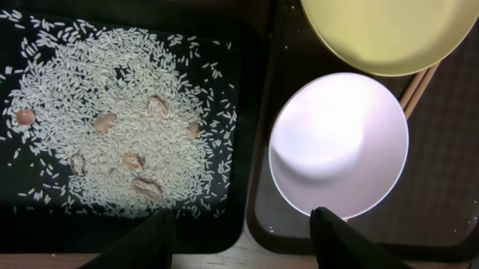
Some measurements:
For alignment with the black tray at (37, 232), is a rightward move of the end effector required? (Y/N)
N
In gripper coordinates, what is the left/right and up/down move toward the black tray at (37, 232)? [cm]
16.3 cm to the left, 8.3 cm down
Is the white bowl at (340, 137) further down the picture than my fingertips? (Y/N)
N
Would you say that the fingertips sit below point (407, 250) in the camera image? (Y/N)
N
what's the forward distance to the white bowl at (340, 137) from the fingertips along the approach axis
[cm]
14.1 cm
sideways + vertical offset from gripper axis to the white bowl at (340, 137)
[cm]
9.6 cm to the right, 3.4 cm down
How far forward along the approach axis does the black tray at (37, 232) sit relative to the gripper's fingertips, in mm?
68 mm
